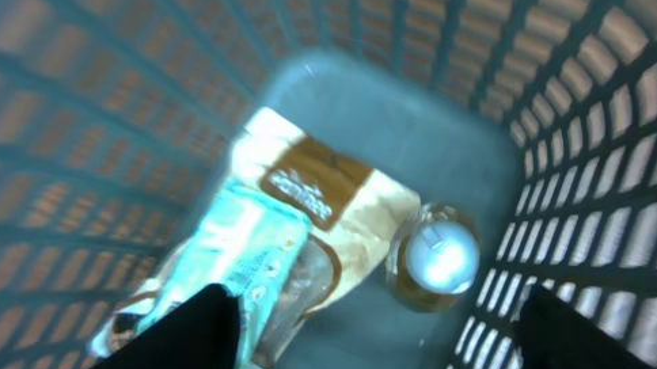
In the pointing direction, the distance still to close between the jaws and the teal packet located at (243, 248) is 0.175 m.
The lateral offset of the teal packet located at (243, 248) from the gripper fingertips is 0.083 m to the left.
